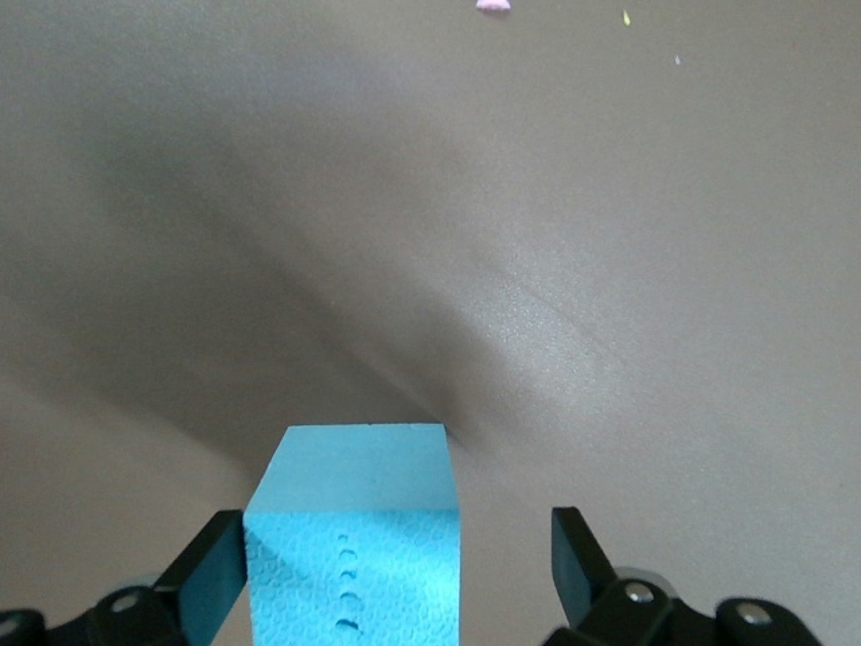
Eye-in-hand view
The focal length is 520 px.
Q: Please say distance from gripper finger tip until the light blue block at (358, 537). Use mm. Leave out the unit.
A: 30
